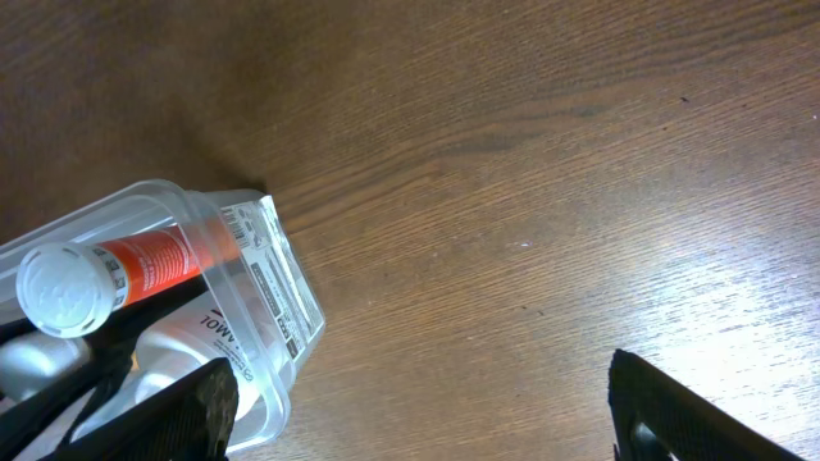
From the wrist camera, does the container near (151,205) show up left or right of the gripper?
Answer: left
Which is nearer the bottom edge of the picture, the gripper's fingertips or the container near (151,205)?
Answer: the gripper's fingertips
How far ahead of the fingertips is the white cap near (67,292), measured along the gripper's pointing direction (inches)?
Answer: 1.9 inches
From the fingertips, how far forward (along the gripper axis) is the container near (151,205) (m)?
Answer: 0.095 meters
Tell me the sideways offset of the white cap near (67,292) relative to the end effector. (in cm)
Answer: 11.8 centimeters to the left
